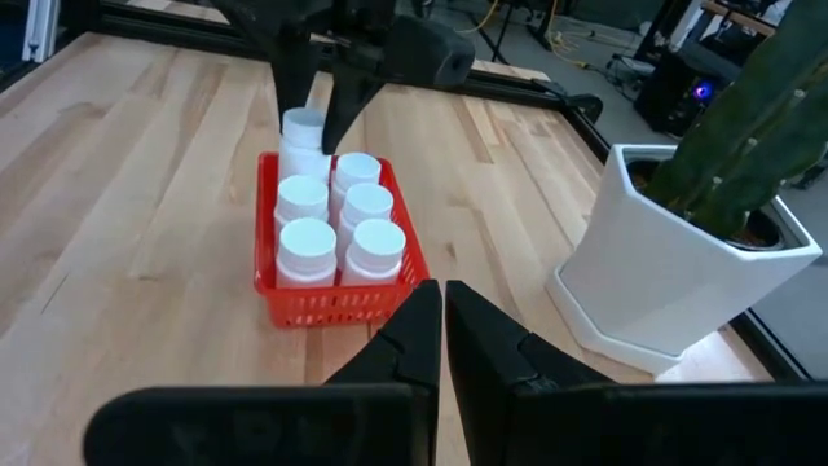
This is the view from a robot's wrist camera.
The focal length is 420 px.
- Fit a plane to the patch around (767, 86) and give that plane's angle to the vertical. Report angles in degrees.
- 5°
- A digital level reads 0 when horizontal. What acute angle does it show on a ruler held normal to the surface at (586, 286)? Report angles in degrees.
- 8°
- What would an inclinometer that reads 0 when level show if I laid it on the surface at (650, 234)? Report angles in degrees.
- 82°
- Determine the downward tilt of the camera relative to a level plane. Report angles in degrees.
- 40°
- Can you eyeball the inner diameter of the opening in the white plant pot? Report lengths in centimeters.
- 12.1 cm
